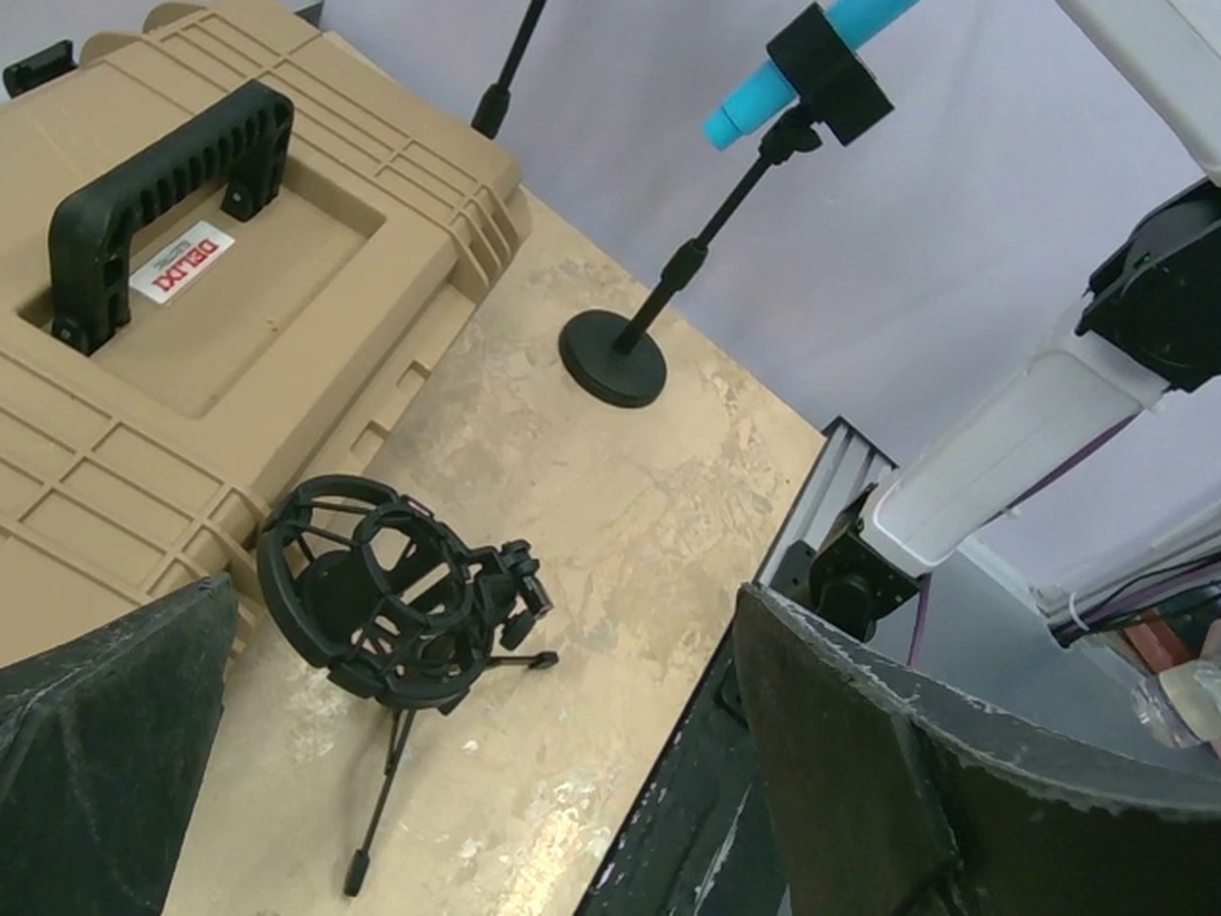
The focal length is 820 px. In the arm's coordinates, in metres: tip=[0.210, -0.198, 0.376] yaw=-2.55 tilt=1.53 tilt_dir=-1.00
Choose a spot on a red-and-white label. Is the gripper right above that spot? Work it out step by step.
Red-and-white label: pixel (199, 247)
Going straight down, the gripper lands at: (322, 821)
Error right in the picture ≈ -0.097 m
Error up in the picture ≈ 0.248 m
Picture right, in the arm's axes = (cos(yaw), sin(yaw)) = (cos(-2.55), sin(-2.55)) = (-0.830, -0.558)
Picture up, in the arm's axes = (-sin(yaw), cos(yaw)) = (0.558, -0.830)
Move = error right × picture right + error up × picture up = -0.097 × (-0.830, -0.558) + 0.248 × (0.558, -0.830) = (0.219, -0.152) m
Goal = tip + move = (0.210, -0.198) + (0.219, -0.152) = (0.429, -0.350) m
Distance to move = √(0.219² + (-0.152)²) = 0.267 m
Lined up (within 0.02 m)? 0.267 ≥ 0.02, so no
